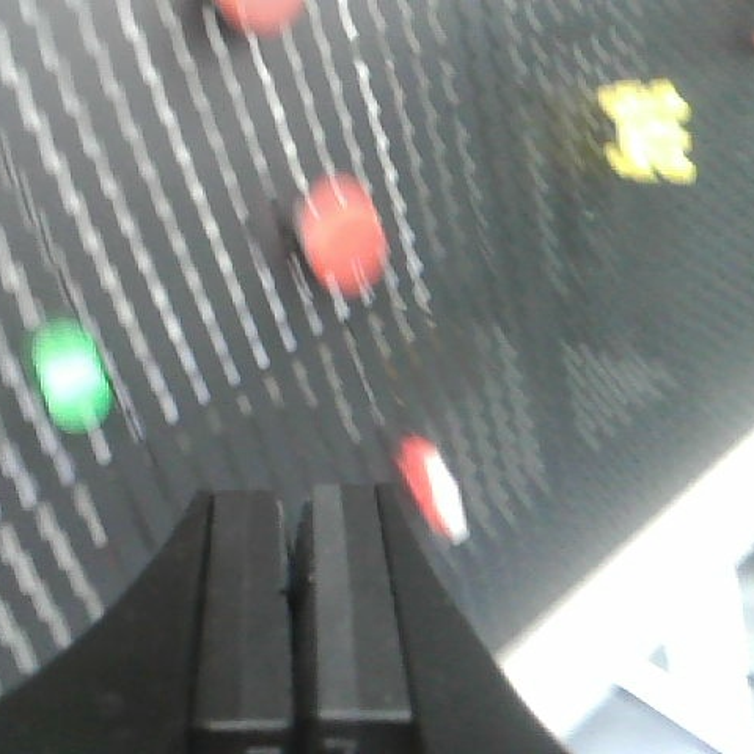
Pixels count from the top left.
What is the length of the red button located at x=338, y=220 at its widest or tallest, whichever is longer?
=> close to 6.0 cm
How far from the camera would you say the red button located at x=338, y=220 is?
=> Depth: 32.7 cm.
